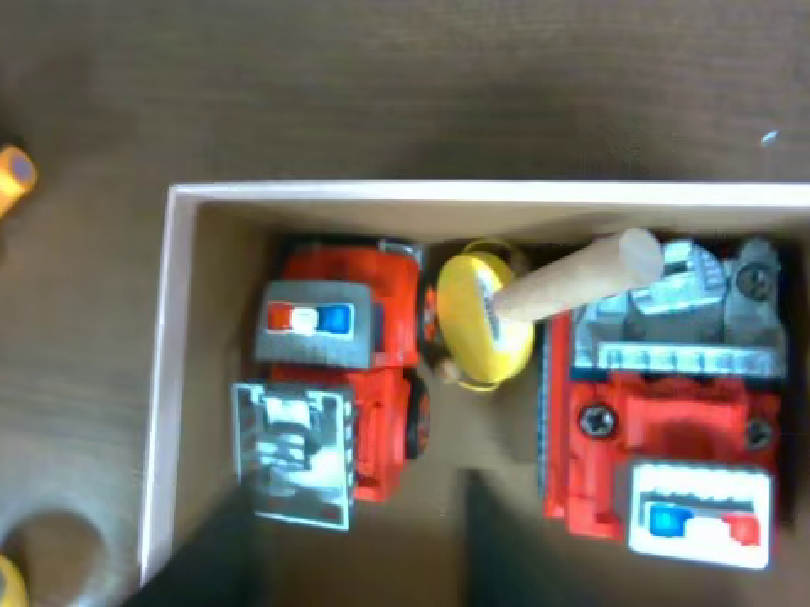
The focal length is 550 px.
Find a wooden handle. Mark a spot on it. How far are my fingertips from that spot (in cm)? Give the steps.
Where the fingertips would meet: at (343, 502), depth ≈ 9.5 cm
Wooden handle: at (616, 263), depth ≈ 14.1 cm
Ahead = object depth − fingertip depth = 14.1 − 9.5 = 4.6 cm
Right of the fingertips ≈ 7.1 cm
Down from the fingertips ≈ -4.5 cm
Straight-line distance = √(ahead² + right² + down²) = √(4.6² + 7.1² + (-4.5)²) = 9.6 cm
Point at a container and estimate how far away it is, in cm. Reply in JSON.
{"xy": [392, 564], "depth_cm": 24.3}
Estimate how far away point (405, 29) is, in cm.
25.5
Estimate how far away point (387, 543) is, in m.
0.24
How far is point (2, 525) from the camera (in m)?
0.32
